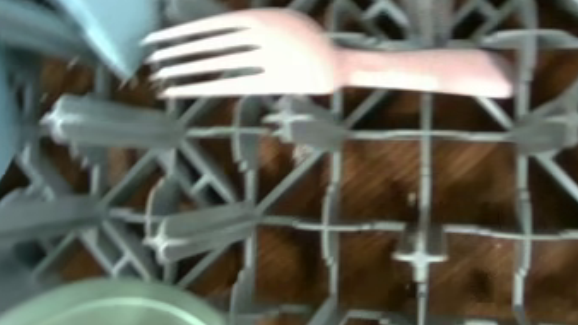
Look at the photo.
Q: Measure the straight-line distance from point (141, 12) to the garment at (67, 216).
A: Not found.
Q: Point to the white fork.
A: (318, 64)
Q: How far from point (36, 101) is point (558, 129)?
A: 0.227 m.
